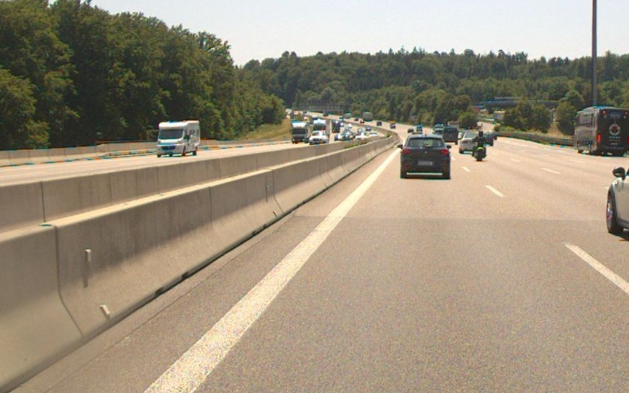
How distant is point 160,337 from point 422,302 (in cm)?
268

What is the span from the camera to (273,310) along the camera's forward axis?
1000 cm

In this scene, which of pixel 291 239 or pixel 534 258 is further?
pixel 291 239

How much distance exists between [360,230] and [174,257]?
21.9ft

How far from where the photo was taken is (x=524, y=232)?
1752 cm

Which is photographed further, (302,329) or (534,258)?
(534,258)

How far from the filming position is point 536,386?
703 cm

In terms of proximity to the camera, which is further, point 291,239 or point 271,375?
point 291,239

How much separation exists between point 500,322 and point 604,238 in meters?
7.92

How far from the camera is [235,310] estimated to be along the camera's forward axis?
10.1 metres

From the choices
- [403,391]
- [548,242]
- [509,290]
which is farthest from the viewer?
[548,242]

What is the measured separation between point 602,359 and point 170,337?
128 inches

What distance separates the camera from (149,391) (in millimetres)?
6931

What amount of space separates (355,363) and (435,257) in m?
6.64

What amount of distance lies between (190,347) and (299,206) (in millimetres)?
14613

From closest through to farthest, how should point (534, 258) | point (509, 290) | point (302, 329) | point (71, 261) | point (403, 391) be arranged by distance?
point (403, 391) → point (71, 261) → point (302, 329) → point (509, 290) → point (534, 258)

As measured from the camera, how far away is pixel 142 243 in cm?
1061

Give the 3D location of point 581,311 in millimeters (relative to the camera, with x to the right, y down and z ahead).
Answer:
(2344, 971, 9787)

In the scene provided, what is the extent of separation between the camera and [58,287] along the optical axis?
8.22 meters

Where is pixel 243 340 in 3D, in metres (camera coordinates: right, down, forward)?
(-0.53, 1.03, 8.68)

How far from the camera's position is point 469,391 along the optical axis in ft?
22.4

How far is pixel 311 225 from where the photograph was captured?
61.7 feet

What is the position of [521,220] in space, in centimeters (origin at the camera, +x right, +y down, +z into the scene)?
(367, 42, 1977)
